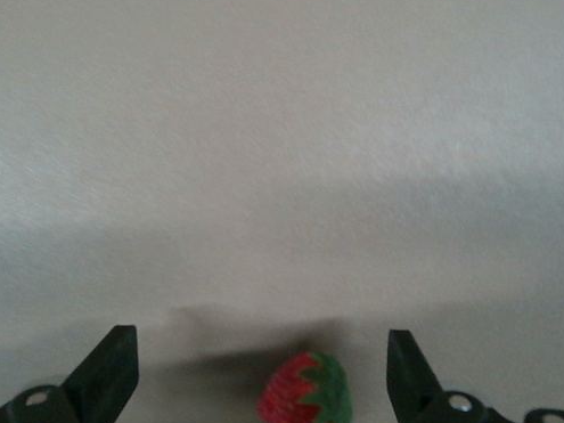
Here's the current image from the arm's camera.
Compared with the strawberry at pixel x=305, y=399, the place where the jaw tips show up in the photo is higher.
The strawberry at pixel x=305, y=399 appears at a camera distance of 152 mm.
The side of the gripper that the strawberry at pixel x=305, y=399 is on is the right.
